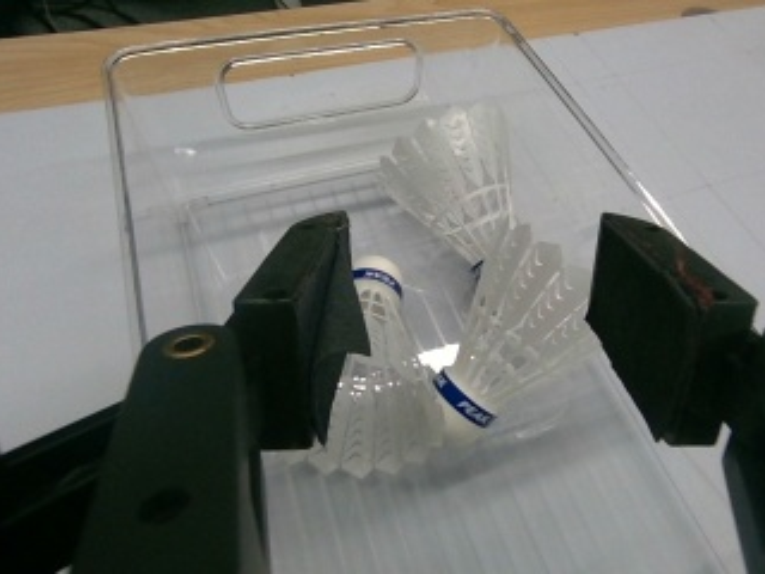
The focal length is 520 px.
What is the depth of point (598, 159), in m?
0.183
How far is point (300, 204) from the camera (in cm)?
25.1
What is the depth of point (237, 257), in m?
0.231
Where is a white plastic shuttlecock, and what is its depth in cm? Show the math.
Position in the image: (445, 171)
Edges: (422, 221), (506, 123)
Size in the image = √((506 - 422)² + (221 - 123)²) = 129 px
Real size ≈ 5.5 cm
Distance from the camera = focal length · real size / size in the image = 520 · 5.5 / 129 = 22.2 cm
